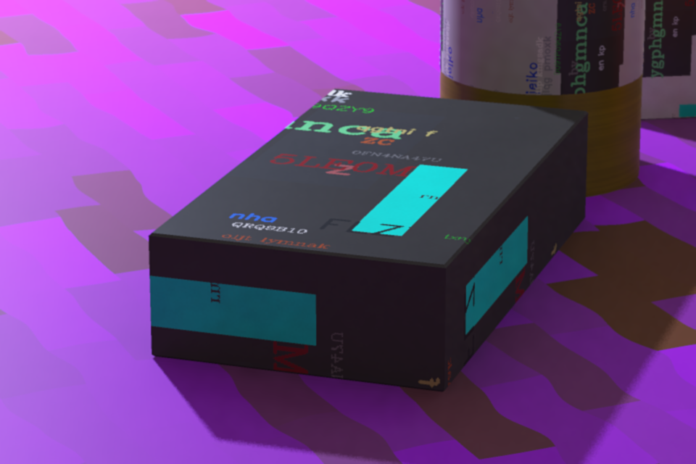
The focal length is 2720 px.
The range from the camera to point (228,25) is 1248mm.
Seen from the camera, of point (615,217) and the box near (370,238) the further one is point (615,217).
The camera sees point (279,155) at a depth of 914mm.
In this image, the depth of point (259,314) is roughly 832mm.
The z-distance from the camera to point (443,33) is 1011mm.
